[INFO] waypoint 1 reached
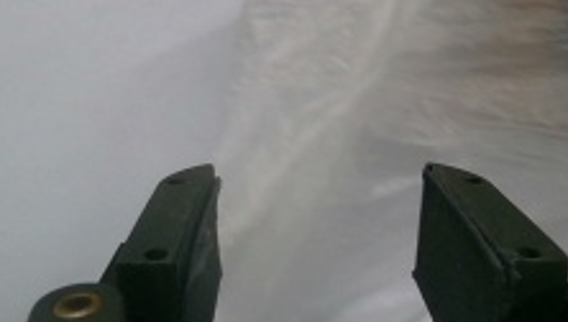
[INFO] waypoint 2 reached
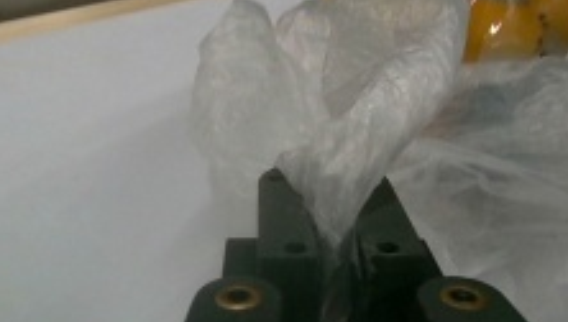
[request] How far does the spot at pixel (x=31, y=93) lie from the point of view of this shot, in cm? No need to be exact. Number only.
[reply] 37
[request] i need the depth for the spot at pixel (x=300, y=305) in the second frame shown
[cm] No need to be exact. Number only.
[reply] 8
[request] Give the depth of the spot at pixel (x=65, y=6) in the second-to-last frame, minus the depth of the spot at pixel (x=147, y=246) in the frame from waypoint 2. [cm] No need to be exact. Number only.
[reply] 5
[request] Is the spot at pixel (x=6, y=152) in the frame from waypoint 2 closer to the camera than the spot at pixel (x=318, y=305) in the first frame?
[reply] no
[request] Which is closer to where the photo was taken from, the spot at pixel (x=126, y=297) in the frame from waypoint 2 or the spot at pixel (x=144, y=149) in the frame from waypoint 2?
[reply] spot at pixel (x=126, y=297) in the frame from waypoint 2
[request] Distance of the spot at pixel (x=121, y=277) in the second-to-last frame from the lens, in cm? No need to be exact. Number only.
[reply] 7
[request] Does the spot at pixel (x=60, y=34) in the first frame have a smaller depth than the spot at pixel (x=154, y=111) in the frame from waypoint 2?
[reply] yes
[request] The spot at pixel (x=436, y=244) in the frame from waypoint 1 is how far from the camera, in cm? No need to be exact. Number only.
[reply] 9
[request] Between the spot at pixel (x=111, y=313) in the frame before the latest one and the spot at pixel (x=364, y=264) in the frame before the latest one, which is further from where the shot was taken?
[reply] spot at pixel (x=364, y=264) in the frame before the latest one
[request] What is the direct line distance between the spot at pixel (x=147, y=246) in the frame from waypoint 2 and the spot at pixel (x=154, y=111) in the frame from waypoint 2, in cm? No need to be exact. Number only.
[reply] 13
